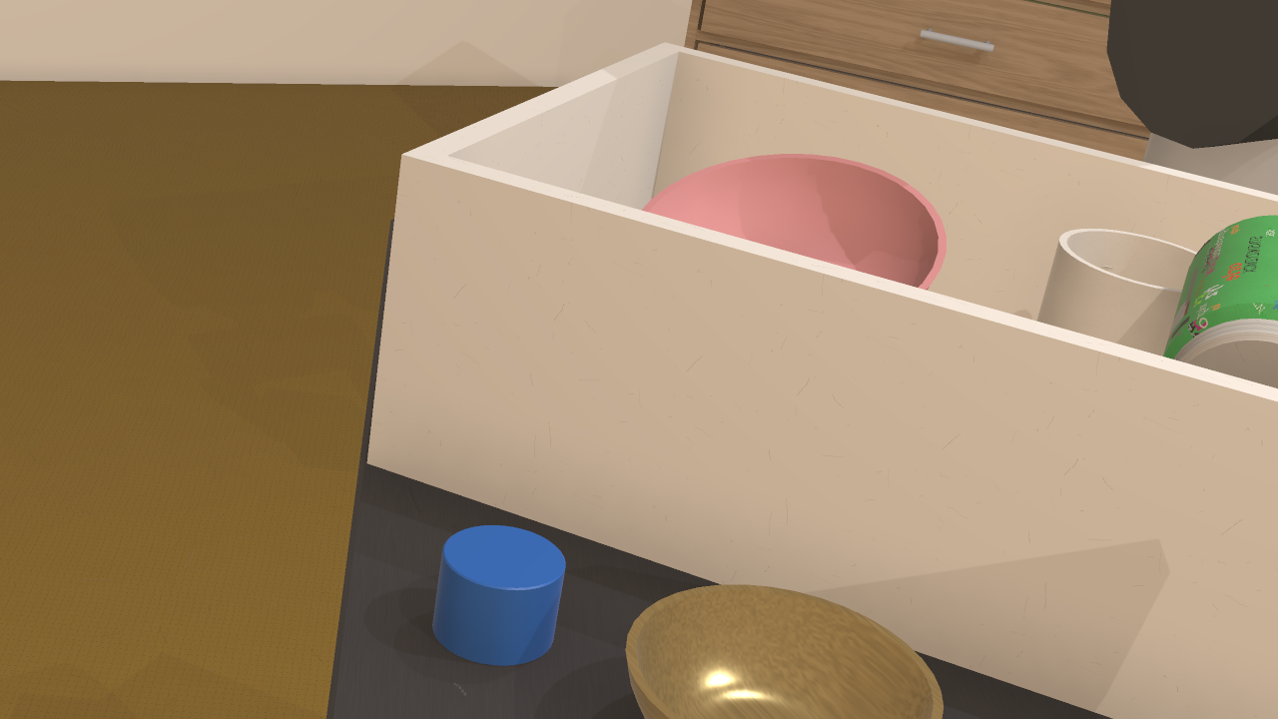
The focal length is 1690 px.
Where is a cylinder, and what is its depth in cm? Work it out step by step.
Position in the image: (498, 595)
Endpoints: (488, 664), (508, 526)
Apparent size = √((508 − 488)² + (664 − 526)²) = 139 px
Physical size ≈ 4.5 cm
Depth = focal length × physical size / apparent size = 1690 × 4.5 / 139 = 54.7 cm
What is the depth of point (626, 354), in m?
0.573
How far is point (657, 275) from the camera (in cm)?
55.9
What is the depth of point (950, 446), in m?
0.541
